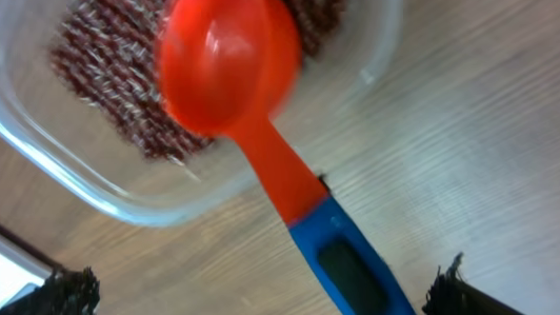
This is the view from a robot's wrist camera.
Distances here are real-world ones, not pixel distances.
the spot at pixel (184, 1) to the spot at pixel (316, 300) dist:
249 mm
the spot at pixel (182, 40) depth:
133 mm
the spot at pixel (425, 186) depth estimate:
222 mm
proximity winner the spot at pixel (316, 300) vs the spot at pixel (368, 229):
the spot at pixel (368, 229)
the spot at pixel (483, 131) z-depth:
200 mm
the spot at pixel (345, 302) camera distance:
119 mm
the spot at pixel (184, 1) distance from lens:
129 mm
